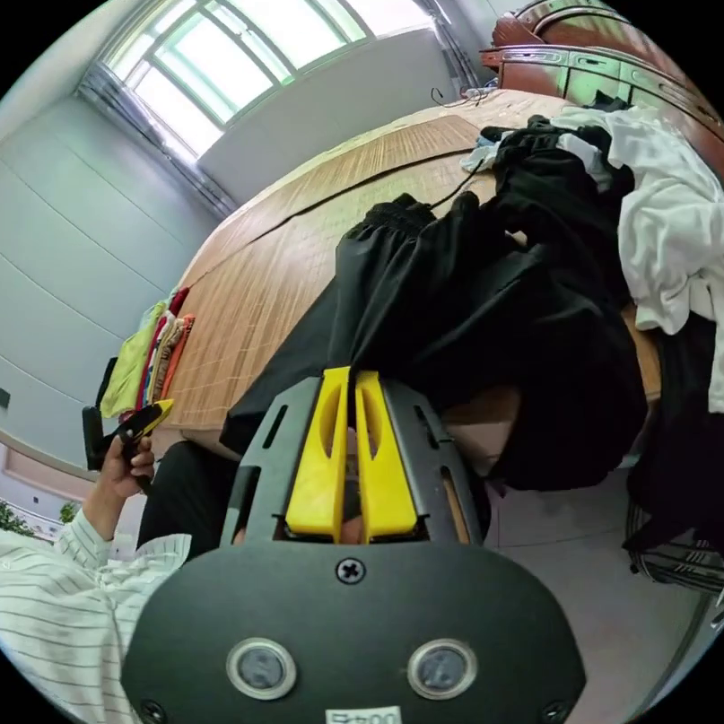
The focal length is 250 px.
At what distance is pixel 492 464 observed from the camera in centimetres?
30.2

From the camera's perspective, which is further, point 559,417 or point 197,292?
point 197,292

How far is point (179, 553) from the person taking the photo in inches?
11.33

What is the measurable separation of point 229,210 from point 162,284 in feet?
3.576

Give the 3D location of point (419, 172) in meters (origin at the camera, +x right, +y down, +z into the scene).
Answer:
(0.161, -0.533, 0.585)

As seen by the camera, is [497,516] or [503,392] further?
[497,516]

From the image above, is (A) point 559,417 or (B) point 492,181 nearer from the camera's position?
(A) point 559,417

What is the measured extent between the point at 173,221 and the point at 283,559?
2.995 m

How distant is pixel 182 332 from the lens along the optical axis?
80.4 cm

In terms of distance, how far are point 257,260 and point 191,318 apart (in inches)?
14.75

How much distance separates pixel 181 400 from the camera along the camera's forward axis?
595 mm

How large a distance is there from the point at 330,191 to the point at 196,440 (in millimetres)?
897

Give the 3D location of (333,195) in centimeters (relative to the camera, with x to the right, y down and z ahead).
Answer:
(-9.5, -57.0, 75.2)

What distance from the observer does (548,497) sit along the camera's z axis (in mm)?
541

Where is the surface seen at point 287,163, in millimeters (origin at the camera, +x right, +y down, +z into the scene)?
(-681, -1875, 1889)

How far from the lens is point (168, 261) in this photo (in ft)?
6.040

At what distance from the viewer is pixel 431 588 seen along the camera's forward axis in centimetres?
3.7

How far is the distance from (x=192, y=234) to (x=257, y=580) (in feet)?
9.856

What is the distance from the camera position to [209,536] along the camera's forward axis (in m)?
0.370

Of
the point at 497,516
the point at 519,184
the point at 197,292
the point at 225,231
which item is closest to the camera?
the point at 519,184

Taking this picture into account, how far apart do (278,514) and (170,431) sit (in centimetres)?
75.6

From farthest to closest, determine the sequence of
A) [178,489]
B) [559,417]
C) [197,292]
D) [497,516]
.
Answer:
[197,292]
[497,516]
[178,489]
[559,417]

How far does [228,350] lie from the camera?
0.576 metres
